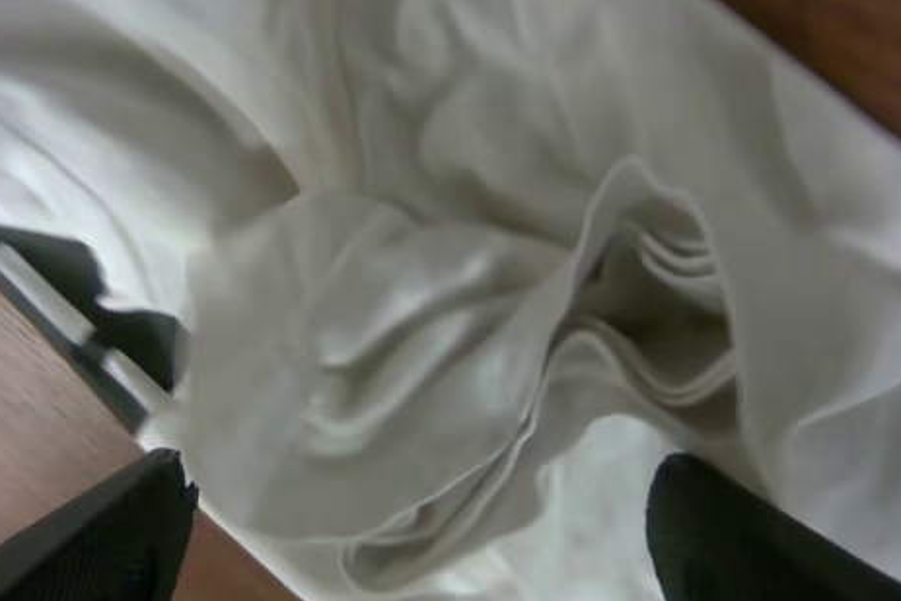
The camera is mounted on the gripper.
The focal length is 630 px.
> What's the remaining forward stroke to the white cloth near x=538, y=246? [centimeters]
4.7 cm
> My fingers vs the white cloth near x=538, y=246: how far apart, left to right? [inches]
right by 1.0 in
